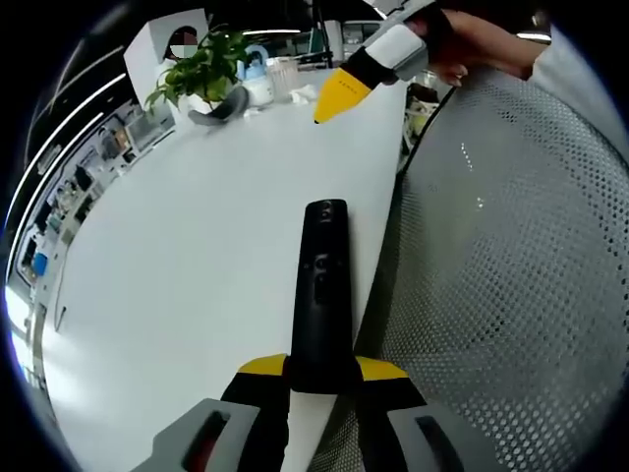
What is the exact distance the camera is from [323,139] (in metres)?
0.28

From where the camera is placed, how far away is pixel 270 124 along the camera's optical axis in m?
0.36

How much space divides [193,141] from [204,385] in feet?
1.86

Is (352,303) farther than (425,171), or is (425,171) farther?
(425,171)

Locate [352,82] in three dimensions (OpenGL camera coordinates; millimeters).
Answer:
(17, 106, -96)

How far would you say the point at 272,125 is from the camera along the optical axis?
0.35 meters

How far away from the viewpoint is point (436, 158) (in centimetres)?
15.4

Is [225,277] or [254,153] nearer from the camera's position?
[225,277]

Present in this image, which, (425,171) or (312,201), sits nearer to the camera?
(425,171)

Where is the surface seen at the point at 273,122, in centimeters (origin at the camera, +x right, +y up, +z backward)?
(-10.7, 27.2, -36.1)

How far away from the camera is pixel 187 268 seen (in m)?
0.18

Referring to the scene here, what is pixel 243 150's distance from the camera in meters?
0.30

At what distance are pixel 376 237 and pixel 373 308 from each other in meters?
0.06

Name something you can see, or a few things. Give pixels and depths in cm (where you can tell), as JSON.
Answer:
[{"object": "grey mesh chair", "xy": [511, 285]}, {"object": "black remote control", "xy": [322, 295], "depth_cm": 11.8}, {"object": "white table", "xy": [177, 265], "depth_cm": 18.0}]

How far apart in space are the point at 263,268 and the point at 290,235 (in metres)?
0.04

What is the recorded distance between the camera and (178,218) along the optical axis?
0.23 m

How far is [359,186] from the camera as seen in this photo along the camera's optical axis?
0.21 meters

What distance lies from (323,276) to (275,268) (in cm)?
5.6
